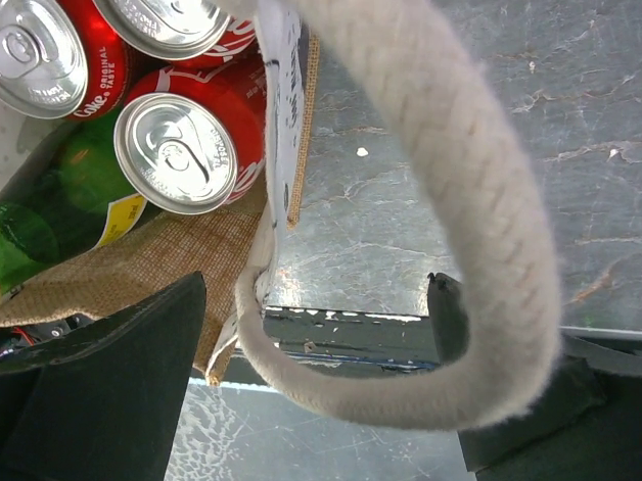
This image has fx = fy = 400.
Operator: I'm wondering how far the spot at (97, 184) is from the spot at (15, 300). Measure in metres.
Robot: 0.071 m.
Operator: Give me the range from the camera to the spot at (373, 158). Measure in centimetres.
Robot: 27.6 cm.
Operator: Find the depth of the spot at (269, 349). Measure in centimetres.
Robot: 12.9 cm.
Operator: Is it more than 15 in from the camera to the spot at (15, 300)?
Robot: No.
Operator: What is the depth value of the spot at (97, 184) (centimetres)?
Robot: 18.5 cm.
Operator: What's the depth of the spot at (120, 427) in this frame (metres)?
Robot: 0.086 m.
